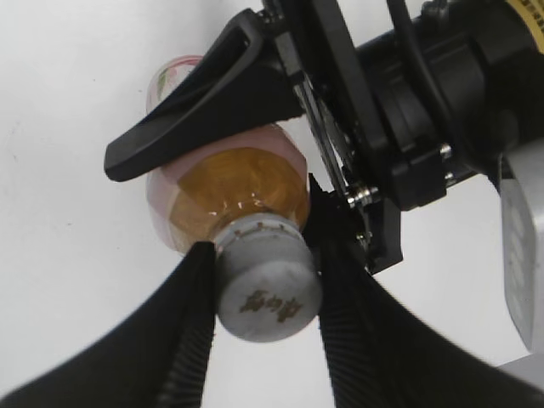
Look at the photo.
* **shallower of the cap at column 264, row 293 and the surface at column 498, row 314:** the cap at column 264, row 293
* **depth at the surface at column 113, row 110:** 28 cm
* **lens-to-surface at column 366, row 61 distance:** 13 cm
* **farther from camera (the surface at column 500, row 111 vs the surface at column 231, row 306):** the surface at column 500, row 111
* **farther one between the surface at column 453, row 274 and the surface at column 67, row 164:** the surface at column 453, row 274
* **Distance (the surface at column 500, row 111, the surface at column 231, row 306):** 10 cm
